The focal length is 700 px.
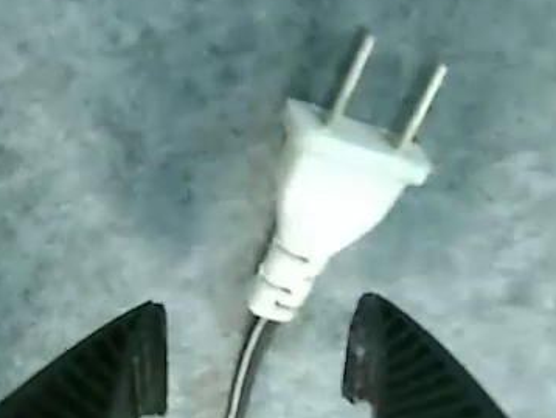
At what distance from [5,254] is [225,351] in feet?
0.151

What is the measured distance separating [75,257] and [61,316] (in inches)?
0.54

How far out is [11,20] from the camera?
107 mm

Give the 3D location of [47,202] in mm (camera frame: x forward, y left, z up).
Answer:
(122, 41, 1)

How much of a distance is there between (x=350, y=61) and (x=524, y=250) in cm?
4.9

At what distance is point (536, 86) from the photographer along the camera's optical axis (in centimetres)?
11.7

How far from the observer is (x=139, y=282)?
0.426 feet

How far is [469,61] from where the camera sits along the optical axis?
11.5 centimetres

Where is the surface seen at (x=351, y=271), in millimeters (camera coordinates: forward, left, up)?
(131, -14, -11)

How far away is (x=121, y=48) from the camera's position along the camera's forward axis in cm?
11.0

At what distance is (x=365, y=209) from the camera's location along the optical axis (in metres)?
0.113

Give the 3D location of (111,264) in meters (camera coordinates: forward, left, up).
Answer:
(0.128, 0.031, -0.010)

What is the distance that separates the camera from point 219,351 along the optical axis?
0.138 m

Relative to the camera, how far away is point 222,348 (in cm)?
13.8

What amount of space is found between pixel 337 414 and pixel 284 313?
0.030 meters

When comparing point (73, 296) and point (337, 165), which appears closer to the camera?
point (337, 165)

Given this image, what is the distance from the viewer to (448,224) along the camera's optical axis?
12.8 centimetres

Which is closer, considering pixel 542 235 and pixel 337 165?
pixel 337 165

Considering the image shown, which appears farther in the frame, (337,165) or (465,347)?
(465,347)

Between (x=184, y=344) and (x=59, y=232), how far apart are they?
33mm
